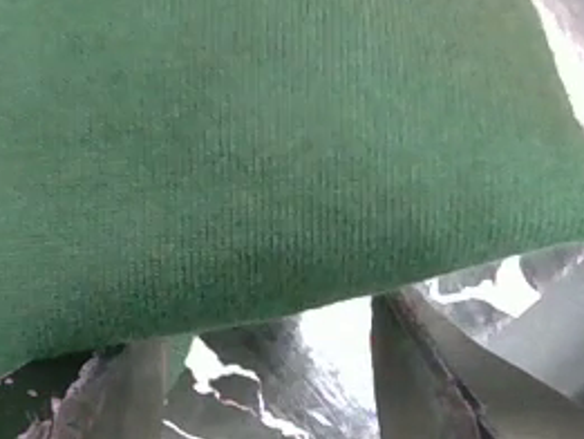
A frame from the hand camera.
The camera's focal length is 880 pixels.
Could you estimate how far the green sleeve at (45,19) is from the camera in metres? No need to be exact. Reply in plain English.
The green sleeve at (45,19) has a depth from the camera of 0.12 meters.
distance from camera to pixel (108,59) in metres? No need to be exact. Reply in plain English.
Pixel (108,59) has a depth from the camera of 0.12 meters.
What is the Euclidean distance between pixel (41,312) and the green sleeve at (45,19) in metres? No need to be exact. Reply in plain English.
distance from pixel (41,312) to the green sleeve at (45,19) is roughly 0.04 meters
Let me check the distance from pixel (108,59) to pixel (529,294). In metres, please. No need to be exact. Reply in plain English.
In the real scene, pixel (108,59) and pixel (529,294) are separated by 0.11 meters, point to point.
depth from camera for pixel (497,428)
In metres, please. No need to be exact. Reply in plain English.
From where the picture was taken, pixel (497,428) is about 0.08 meters away.
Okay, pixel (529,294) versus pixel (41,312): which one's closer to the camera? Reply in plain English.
From the camera's viewpoint, the closer of pixel (529,294) and pixel (41,312) is pixel (41,312).
